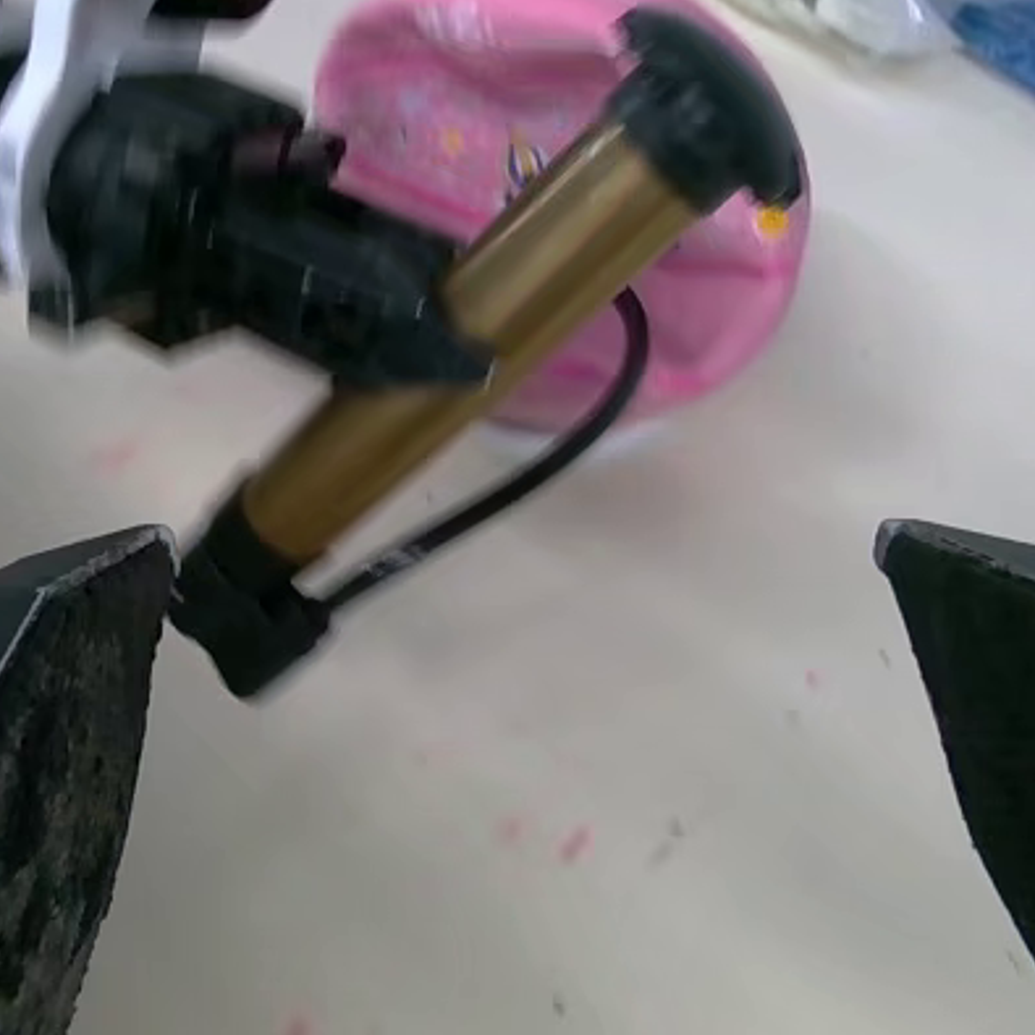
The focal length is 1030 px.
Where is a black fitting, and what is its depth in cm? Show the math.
Position in the image: (237, 603)
Edges: (195, 545), (293, 665)
Apparent size = √((293 − 195)² + (665 − 545)²) = 155 px
Physical size ≈ 4.1 cm
Depth = focal length × physical size / apparent size = 1030 × 4.1 / 155 = 27.2 cm
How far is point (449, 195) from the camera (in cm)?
38.4
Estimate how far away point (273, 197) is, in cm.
23.0
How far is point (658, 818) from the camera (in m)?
0.307
